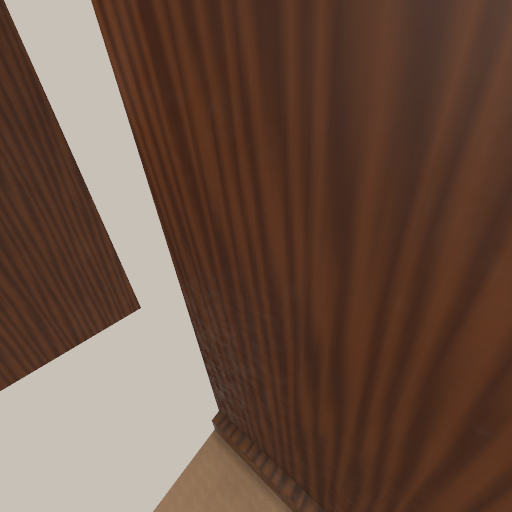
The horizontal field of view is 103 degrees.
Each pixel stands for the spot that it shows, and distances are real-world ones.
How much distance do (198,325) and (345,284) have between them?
65.5 centimetres

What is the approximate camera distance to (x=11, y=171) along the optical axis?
1.318 metres

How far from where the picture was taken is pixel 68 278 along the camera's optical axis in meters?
1.668

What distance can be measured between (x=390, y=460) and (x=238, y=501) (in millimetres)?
901

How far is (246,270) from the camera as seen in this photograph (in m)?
0.489

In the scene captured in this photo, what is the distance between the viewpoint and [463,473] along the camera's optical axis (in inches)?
14.01

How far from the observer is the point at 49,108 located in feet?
4.549

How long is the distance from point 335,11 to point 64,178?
6.626 ft

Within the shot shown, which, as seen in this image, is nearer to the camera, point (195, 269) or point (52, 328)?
point (195, 269)

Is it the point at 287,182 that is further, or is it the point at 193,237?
the point at 193,237

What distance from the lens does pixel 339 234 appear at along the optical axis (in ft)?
1.030

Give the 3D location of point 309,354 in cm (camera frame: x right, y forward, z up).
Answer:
(12.5, 47.6, -23.0)

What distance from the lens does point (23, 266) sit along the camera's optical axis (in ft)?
4.769

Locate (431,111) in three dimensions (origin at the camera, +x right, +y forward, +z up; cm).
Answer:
(17.6, 20.5, 14.5)

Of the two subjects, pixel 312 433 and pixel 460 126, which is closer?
pixel 460 126

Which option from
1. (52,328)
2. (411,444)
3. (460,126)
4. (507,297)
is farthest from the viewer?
(52,328)

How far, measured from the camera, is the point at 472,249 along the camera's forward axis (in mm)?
229

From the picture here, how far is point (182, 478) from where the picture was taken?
1.014 meters

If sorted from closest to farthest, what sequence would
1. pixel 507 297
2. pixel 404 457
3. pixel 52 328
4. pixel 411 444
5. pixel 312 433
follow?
pixel 507 297, pixel 411 444, pixel 404 457, pixel 312 433, pixel 52 328

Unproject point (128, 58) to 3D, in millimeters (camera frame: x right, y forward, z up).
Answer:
(-271, 435, 420)

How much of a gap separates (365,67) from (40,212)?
207.5 centimetres

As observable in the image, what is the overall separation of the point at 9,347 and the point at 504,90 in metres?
2.532

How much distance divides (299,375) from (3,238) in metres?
2.012
